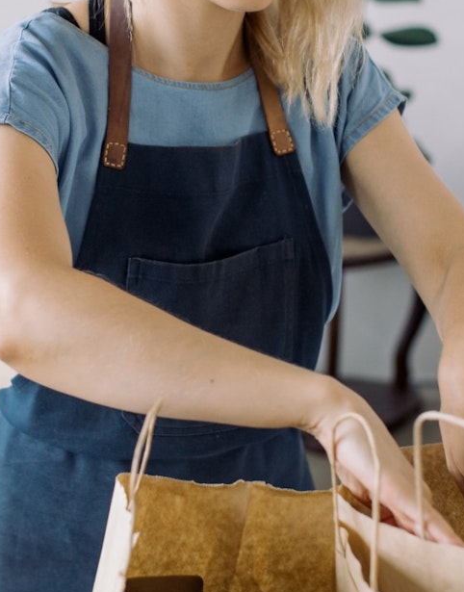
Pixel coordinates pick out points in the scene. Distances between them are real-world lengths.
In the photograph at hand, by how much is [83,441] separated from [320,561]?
0.42 meters

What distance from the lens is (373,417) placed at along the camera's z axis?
932 mm

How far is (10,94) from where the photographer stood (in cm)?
113

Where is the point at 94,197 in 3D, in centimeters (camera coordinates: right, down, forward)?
(-15, -11, 127)

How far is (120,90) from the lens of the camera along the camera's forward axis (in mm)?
1277

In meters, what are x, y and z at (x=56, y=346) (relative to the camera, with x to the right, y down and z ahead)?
(-0.14, 0.04, 0.96)

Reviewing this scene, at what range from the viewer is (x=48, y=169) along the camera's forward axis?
3.69 feet

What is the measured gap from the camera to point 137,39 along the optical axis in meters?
1.31

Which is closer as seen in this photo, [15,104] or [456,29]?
[15,104]

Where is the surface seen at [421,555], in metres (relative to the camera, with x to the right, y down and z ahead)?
(0.13, 0.18, 0.83)

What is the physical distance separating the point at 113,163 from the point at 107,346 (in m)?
0.37

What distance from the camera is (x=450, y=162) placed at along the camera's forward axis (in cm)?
378

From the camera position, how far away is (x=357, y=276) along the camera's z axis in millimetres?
3964

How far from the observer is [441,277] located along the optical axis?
1.27 m

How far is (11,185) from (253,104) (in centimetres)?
40

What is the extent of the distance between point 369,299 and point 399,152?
2.58 metres

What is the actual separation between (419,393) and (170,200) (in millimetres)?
2775

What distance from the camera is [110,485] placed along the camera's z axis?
1.30 meters

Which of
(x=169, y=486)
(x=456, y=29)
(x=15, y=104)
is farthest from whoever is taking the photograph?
(x=456, y=29)

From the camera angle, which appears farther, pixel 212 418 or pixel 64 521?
pixel 64 521

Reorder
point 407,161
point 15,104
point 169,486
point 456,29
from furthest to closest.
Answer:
point 456,29, point 407,161, point 15,104, point 169,486

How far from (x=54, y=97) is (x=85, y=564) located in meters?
0.51
